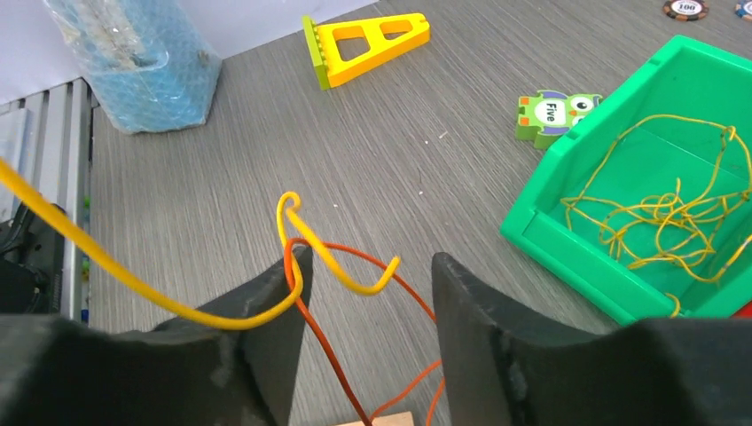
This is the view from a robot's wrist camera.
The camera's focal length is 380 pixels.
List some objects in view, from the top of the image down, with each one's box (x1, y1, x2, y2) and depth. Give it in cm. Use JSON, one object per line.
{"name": "bubble wrapped object", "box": [44, 0, 222, 133], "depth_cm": 35.6}
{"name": "yellow plastic bracket", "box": [303, 13, 430, 90], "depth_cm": 43.8}
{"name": "green plastic bin", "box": [501, 36, 752, 325], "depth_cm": 26.6}
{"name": "aluminum profile", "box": [0, 79, 94, 321], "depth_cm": 40.7}
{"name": "green owl toy", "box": [516, 90, 602, 149], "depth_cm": 32.4}

